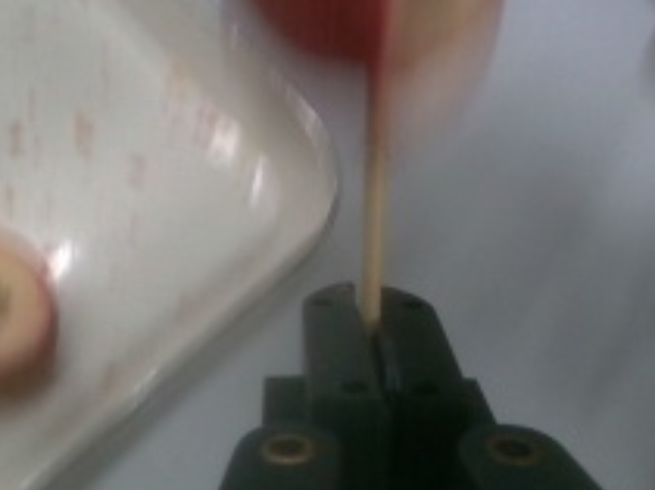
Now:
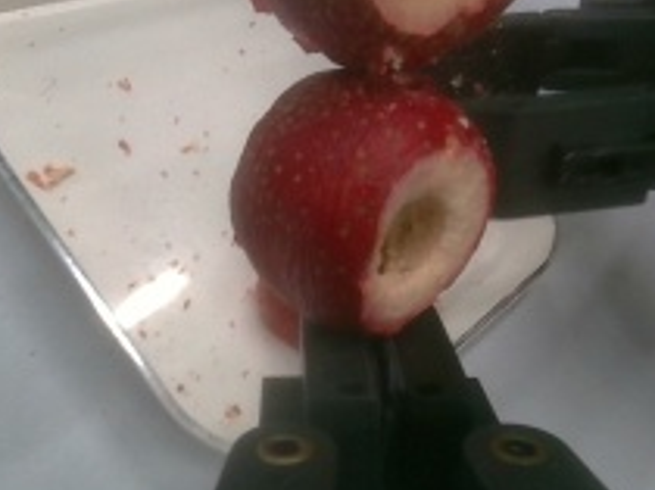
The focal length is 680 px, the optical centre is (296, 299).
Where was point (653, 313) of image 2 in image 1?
[483, 279]
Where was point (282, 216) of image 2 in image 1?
moved
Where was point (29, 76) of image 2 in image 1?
out of view
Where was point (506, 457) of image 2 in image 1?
on the gripper
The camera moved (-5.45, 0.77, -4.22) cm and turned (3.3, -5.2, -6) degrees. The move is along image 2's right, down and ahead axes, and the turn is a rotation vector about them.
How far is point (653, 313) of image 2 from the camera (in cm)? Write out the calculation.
In image 1: (483, 279)
Lens distortion: small
Without the rotation = (483, 279) rotated by (-3.3, 5.2, 6) degrees = (550, 342)
Shift in x = 550 - 653 = -103 px
Pixels from centre = 550 - 296 = 254 px
Depth = (focal length · move right - pixels from centre · move ahead) / shift = (680 · (-5.45) - 254 · (-4.22)) / (-103) = (-3706 - (-1071.88)) / (-103) = -2634.12 / (-103) = 25.6 cm
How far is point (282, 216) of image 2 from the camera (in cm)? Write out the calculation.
In image 1: it moved, so can't triangulate
Estimated depth ≈ 8.0 cm
